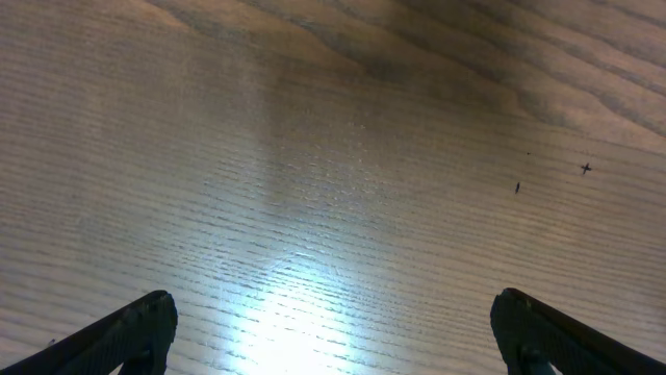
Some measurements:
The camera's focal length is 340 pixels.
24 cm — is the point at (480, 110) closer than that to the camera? Yes
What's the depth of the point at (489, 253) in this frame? 18.4 cm
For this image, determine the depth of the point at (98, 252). 17.5 cm
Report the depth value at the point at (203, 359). 18.6 cm
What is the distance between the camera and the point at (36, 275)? 17.5 cm
